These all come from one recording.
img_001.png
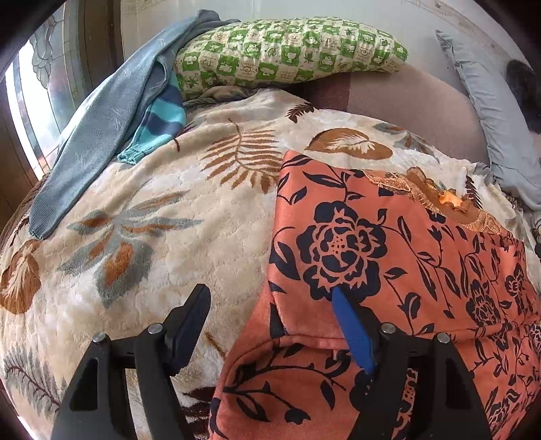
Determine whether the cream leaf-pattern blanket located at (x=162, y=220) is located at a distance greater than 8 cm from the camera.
Yes

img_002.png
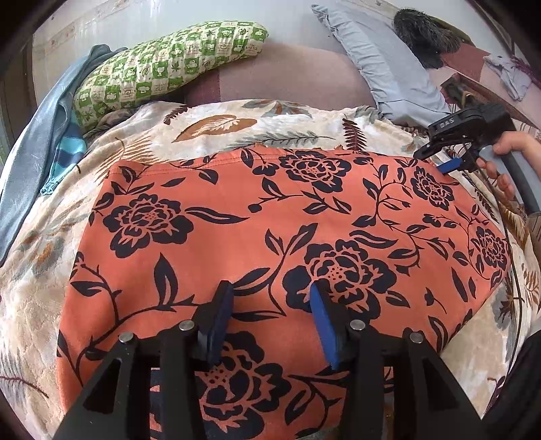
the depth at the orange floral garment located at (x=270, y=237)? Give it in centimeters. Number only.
15

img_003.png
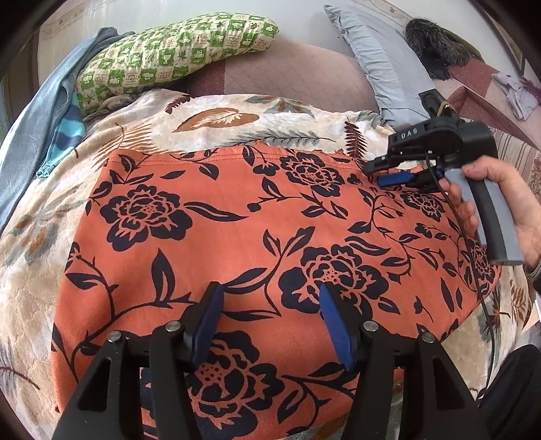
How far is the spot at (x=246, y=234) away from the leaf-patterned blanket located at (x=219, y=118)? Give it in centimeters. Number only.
30

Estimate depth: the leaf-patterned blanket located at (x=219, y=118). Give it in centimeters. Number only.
35

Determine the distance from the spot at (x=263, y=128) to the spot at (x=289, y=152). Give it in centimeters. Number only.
14

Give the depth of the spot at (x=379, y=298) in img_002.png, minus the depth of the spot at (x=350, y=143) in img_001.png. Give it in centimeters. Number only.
-19

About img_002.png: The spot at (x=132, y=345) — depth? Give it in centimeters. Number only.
6

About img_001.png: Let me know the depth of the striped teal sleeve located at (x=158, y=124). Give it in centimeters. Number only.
29

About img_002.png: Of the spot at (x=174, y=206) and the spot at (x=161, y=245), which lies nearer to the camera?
spot at (x=161, y=245)

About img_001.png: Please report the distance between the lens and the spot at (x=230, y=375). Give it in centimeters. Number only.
9

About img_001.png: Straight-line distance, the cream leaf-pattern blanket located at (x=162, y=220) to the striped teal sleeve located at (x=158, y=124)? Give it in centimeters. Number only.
22

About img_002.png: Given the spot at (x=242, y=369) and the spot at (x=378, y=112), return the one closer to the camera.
spot at (x=242, y=369)

